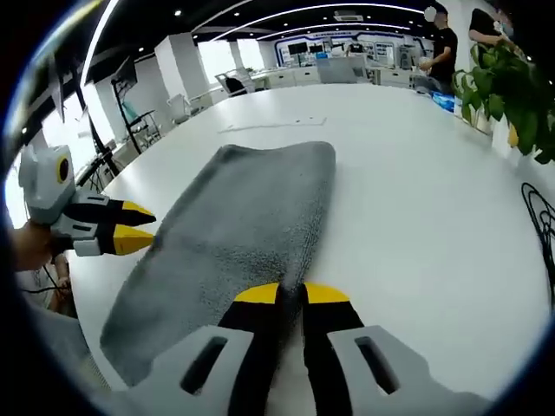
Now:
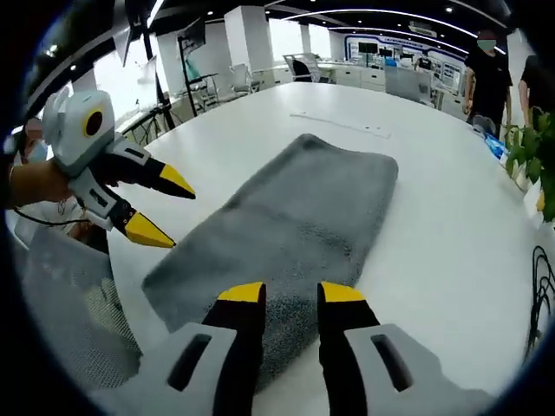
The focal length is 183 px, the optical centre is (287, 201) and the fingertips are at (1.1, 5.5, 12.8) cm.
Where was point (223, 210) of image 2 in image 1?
[146, 257]
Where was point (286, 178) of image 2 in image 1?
[206, 201]
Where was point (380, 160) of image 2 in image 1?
[310, 148]
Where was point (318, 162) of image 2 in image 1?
[240, 171]
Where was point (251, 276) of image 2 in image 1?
[186, 316]
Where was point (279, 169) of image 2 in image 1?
[198, 192]
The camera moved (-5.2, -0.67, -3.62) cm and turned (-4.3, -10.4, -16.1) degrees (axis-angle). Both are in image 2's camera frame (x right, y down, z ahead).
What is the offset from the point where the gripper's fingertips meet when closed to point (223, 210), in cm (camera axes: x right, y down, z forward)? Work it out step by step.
Match in image 1: (146, 257)
Lens distortion: too large to triangulate
Depth ≈ 22.7 cm
Right of the camera ≈ -8.3 cm
Down from the camera ≈ 1.1 cm
Offset = (right, down, depth) − fingertips = (-8.3, 1.1, 22.7) − (1.1, 5.5, 12.8) = (-9.4, -4.4, 9.9) cm
Would the fingertips close on that exact spot? no
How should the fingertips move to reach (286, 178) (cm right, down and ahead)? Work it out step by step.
Match in image 1: (206, 201)
Lens distortion: too large to triangulate
Depth ≈ 25.8 cm
Right of the camera = (x − centre x) × depth / focal length = (286 − 287) × 25.8 / 183 = -0.1 cm
Down from the camera = (y − centre y) × depth / focal length = (178 − 201) × 25.8 / 183 = -3.2 cm
Offset = (right, down, depth) − fingertips = (-0.1, -3.2, 25.8) − (1.1, 5.5, 12.8) = (-1.2, -8.7, 13.0) cm
Would the fingertips close on that exact spot? no
